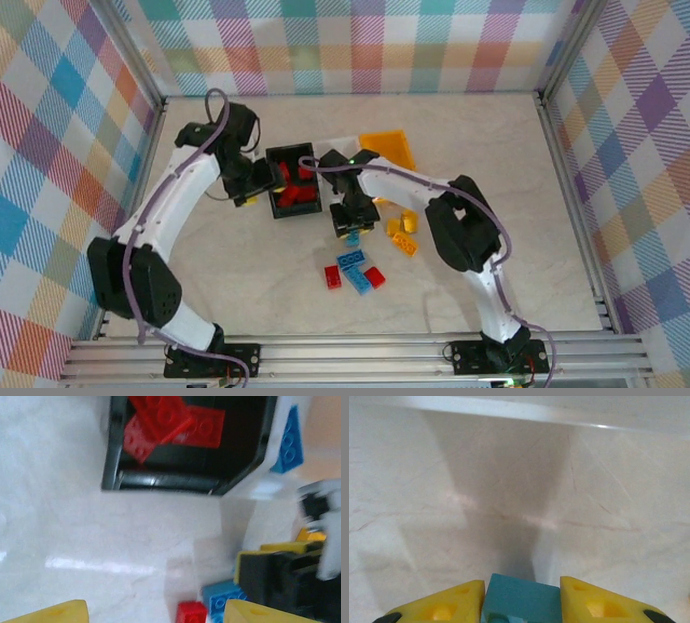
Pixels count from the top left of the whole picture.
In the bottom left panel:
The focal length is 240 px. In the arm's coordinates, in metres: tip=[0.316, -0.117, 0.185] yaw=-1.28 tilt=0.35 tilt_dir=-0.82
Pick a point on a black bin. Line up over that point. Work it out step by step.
Black bin: at (109, 465)
Spot straight below the gripper: (103, 509)
Gap right in the image ≈ 0.001 m
Gap up in the image ≈ 0.049 m
Image right, in the arm's axes = (cos(yaw), sin(yaw)) = (cos(-1.28), sin(-1.28)) = (0.287, -0.958)
Image up, in the arm's axes = (-sin(yaw), cos(yaw)) = (0.958, 0.287)
Move = gap right × image right + gap up × image up = 0.001 × (0.287, -0.958) + 0.049 × (0.958, 0.287) = (0.047, 0.013) m
New position = tip + move = (0.316, -0.117) + (0.047, 0.013) = (0.363, -0.104) m
Length of the move = √(0.047² + 0.013²) = 0.049 m
Already lined up (within 0.02 m)? 0.049 ≥ 0.02, so no
